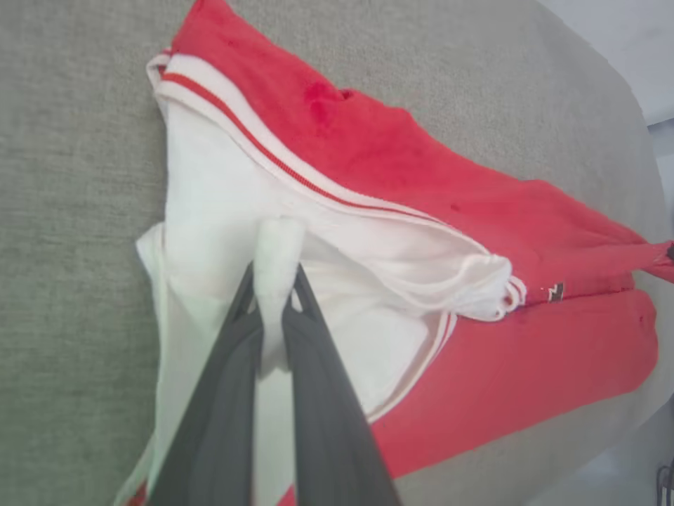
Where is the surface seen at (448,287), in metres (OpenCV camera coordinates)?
(0.053, 0.016, 0.173)

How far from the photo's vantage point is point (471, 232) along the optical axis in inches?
8.18

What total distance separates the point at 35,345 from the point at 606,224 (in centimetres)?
38.6

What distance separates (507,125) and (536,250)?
92 mm

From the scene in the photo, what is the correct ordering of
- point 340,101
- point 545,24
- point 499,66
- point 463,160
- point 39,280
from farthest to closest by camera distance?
1. point 545,24
2. point 499,66
3. point 463,160
4. point 340,101
5. point 39,280

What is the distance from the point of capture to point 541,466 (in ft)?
0.888

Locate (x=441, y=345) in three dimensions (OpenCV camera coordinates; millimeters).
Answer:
(54, 48, 189)

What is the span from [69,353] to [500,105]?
0.963ft

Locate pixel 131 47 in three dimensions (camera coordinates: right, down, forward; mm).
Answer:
(-77, -78, 117)

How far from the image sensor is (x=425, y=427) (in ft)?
0.608

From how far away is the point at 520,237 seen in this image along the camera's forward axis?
0.246 metres

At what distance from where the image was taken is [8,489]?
8.9 cm

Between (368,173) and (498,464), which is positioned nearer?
(368,173)

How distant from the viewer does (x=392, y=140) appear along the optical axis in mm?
175

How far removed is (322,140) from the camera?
0.153 meters

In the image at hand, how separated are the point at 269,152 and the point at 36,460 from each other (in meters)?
0.130

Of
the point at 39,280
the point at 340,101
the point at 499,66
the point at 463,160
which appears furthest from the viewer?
the point at 499,66

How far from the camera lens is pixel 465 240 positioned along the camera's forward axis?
0.188m

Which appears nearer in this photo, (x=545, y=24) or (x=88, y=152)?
(x=88, y=152)

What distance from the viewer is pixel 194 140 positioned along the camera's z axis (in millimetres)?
119

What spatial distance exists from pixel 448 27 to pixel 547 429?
297mm

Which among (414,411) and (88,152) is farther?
(414,411)
